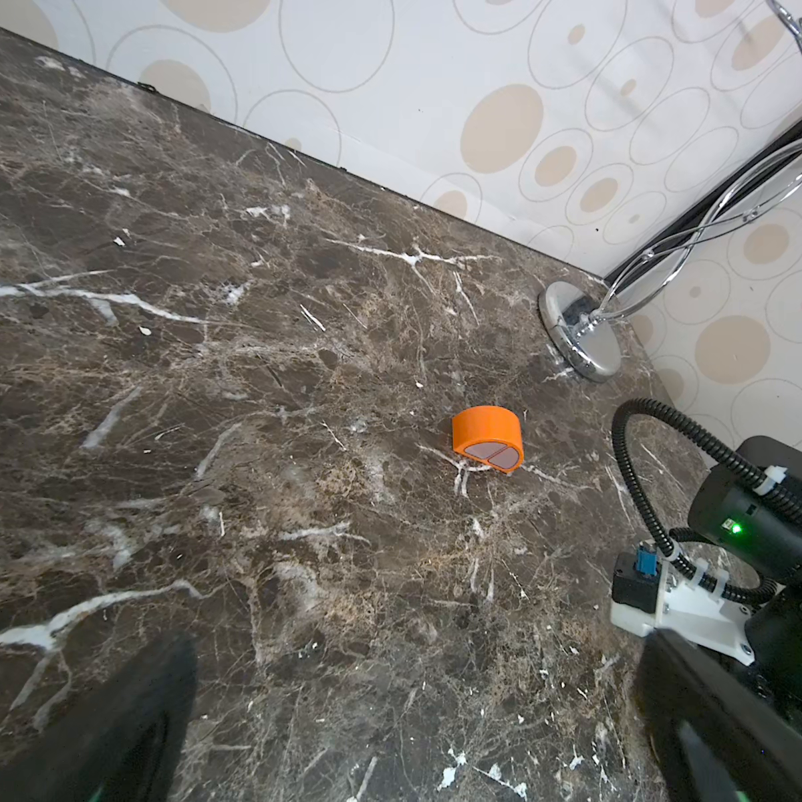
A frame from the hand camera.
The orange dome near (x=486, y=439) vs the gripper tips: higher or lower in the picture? Higher
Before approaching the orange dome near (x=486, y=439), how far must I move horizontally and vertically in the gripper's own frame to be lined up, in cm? Right 5.9 cm; down 10.2 cm
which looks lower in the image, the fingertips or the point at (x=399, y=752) The point at (x=399, y=752)
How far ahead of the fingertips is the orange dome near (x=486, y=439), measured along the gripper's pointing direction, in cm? 25.0 cm
